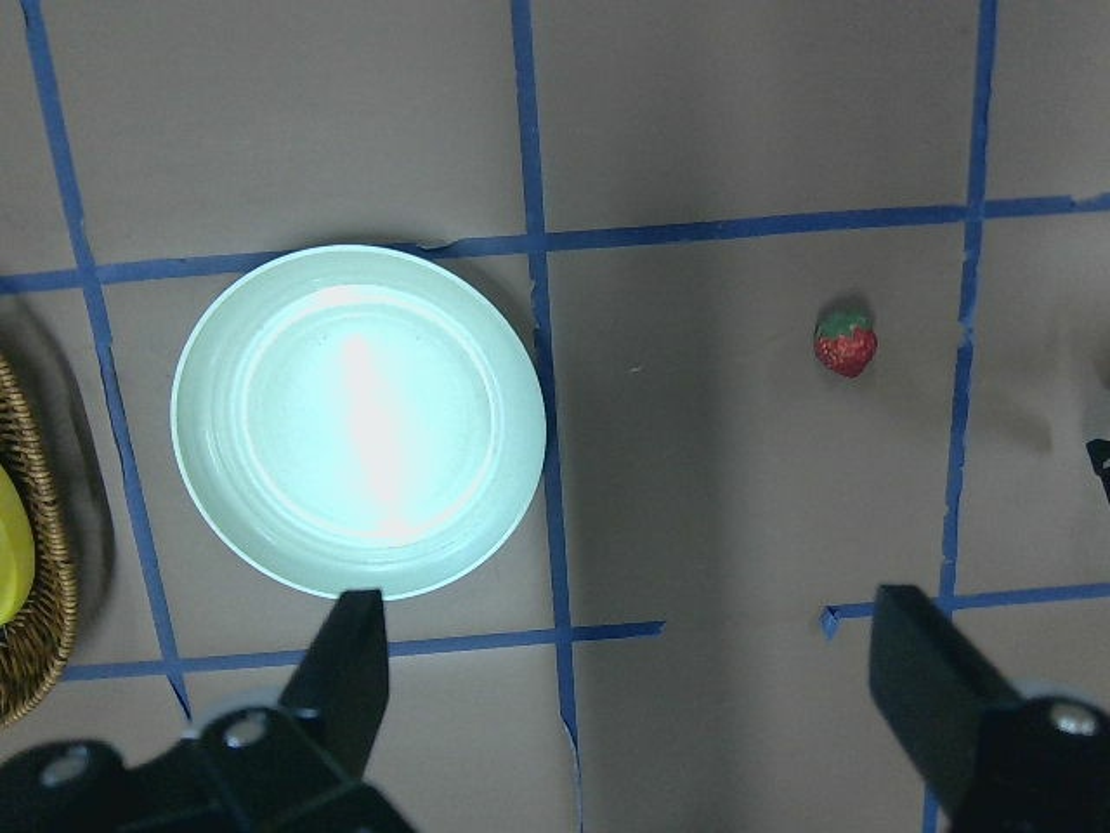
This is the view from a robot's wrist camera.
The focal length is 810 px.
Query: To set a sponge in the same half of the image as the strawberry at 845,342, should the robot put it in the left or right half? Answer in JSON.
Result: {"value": "right"}
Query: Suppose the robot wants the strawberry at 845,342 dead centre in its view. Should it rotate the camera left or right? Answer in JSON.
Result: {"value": "right"}
